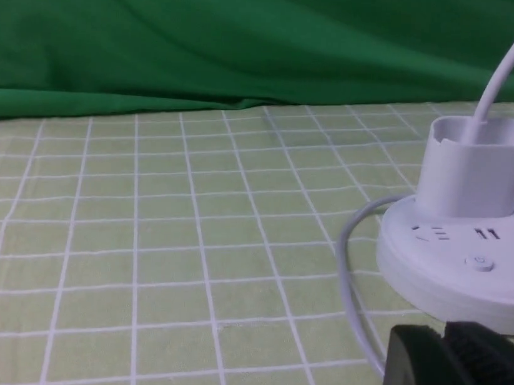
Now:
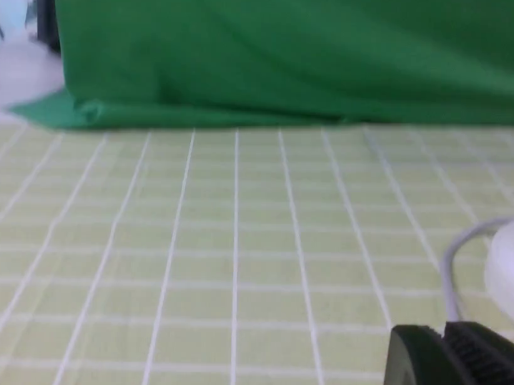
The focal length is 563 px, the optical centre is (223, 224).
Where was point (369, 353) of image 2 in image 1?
[269, 346]
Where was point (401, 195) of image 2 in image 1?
[301, 177]
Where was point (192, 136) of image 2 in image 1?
[89, 124]
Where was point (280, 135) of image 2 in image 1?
[180, 119]
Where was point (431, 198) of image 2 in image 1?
[328, 178]
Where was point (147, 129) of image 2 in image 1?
[39, 118]
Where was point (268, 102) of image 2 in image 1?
[167, 84]
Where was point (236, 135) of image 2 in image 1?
[135, 121]
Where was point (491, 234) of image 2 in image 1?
[381, 213]
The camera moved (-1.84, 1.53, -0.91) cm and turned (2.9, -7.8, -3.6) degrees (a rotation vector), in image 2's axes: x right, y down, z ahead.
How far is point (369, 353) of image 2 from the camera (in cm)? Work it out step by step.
In image 1: (269, 346)
Lens distortion: small
Corrected for the turn = (269, 346) rotated by (-2.9, 7.8, 3.6) degrees = (340, 384)
Parallax in y = 384 − 353 = 31 px
Pixels from centre = 384 − 224 = 160 px
Depth = (focal length × move down − pixels from centre × move ahead) / parallax = (563 × 1.53 − 160 × (-0.91)) / 31 = (861.39 − (-145.6)) / 31 = 1006.99 / 31 = 32.5 cm
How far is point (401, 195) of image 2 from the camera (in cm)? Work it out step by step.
In image 1: (301, 177)
Lens distortion: small
Corrected for the turn = (301, 177) rotated by (-2.9, 7.8, 3.6) degrees = (383, 212)
Parallax in x = 383 − 401 = -18 px
Pixels from centre = 383 − 223 = 160 px
Depth = (focal length × move right − pixels from centre × move ahead) / parallax = (563 × (-1.84) − 160 × (-0.91)) / (-18) = (-1035.92 − (-145.6)) / (-18) = -890.32 / (-18) = 49.5 cm
